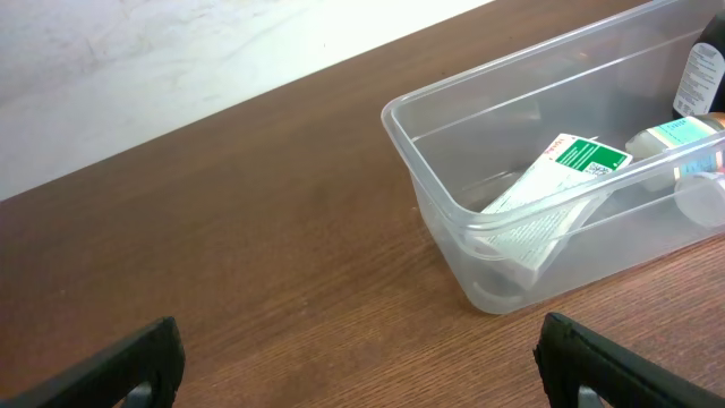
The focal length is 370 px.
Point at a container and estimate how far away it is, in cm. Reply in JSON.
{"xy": [587, 85], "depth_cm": 27.8}
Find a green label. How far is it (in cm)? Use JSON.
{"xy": [593, 159], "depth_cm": 25.6}
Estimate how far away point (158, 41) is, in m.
0.49
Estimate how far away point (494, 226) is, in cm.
15.8
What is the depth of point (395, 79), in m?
0.49
